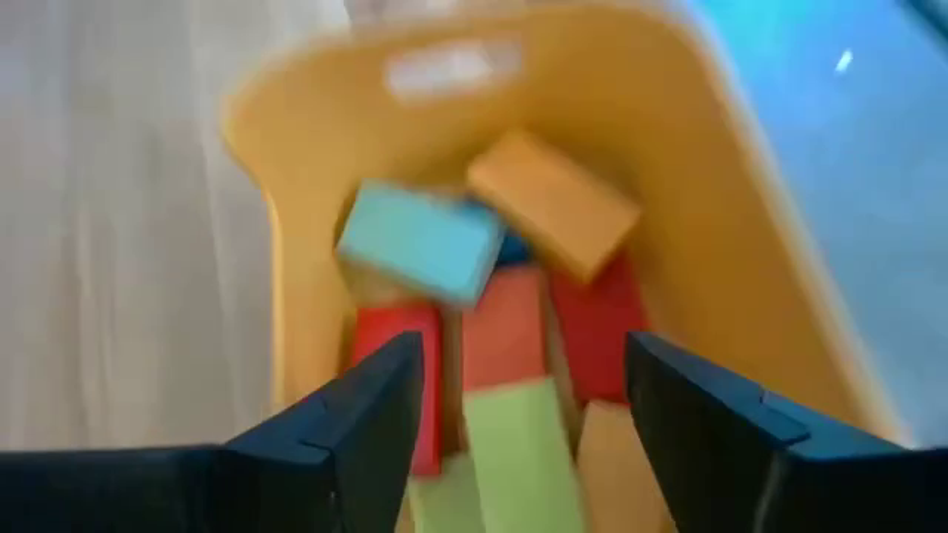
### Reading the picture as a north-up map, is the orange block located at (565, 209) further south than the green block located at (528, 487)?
no

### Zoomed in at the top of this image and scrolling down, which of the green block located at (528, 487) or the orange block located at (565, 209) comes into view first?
the orange block

